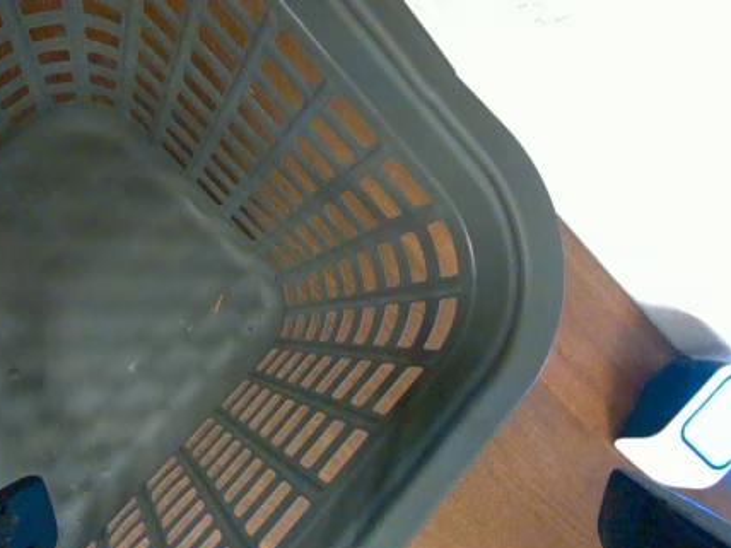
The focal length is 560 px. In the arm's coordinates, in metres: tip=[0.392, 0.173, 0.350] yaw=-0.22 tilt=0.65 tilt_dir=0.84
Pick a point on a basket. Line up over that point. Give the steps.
Basket: at (171, 239)
Spot straight below the gripper: (170, 394)
Gap right in the picture ≈ -0.003 m
Gap up in the picture ≈ 0.116 m
Picture right, in the arm's axes = (cos(yaw), sin(yaw)) = (cos(-0.22), sin(-0.22)) = (0.976, -0.218)
Picture up, in the arm's axes = (-sin(yaw), cos(yaw)) = (0.218, 0.976)
Move = gap right * picture right + gap up * picture up = -0.003 * (0.976, -0.218) + 0.116 * (0.218, 0.976) = (0.022, 0.114) m
Target = tip + move = (0.392, 0.173) + (0.022, 0.114) = (0.414, 0.287) m
Length of the move = sqrt(0.022^2 + 0.114^2) = 0.116 m
Lined up before moving (within 0.02 m)? 0.116 >= 0.02, so no
